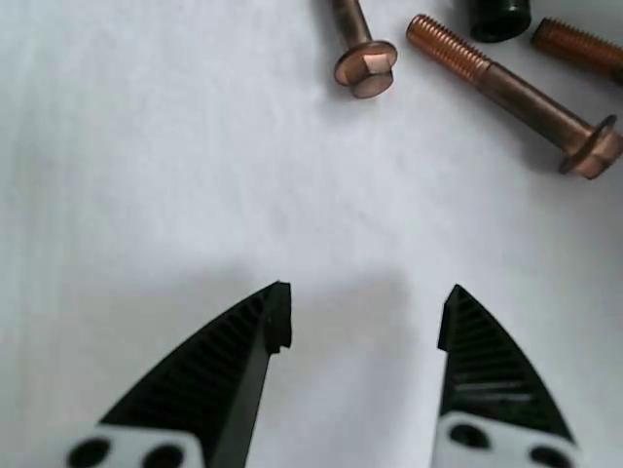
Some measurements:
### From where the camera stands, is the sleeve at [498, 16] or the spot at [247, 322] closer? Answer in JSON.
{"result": "spot at [247, 322]"}

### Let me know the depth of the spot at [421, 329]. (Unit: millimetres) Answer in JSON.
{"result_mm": 133}

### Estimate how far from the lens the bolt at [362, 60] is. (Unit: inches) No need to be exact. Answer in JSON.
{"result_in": 5}

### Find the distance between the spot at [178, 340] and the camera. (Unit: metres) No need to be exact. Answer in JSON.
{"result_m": 0.14}

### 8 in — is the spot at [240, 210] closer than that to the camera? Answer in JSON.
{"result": true}

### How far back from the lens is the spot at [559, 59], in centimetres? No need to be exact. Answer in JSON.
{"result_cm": 14}

